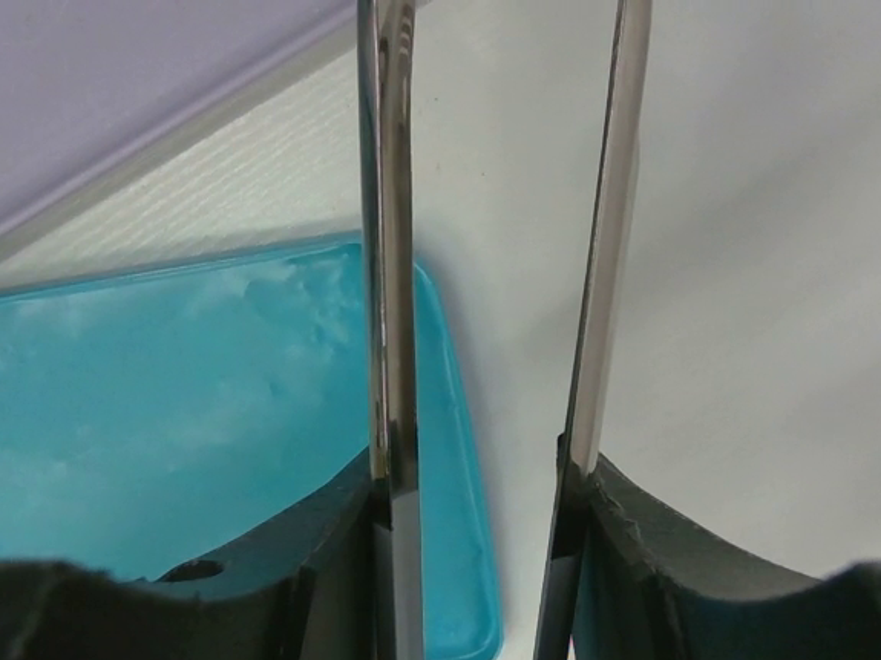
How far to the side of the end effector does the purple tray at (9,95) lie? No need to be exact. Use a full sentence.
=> The sideways correction needed to align the end effector with the purple tray is 122 mm to the left.
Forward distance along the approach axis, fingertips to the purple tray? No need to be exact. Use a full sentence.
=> Along the gripper's pointing direction, the purple tray lies ahead of the fingertips by 81 mm.
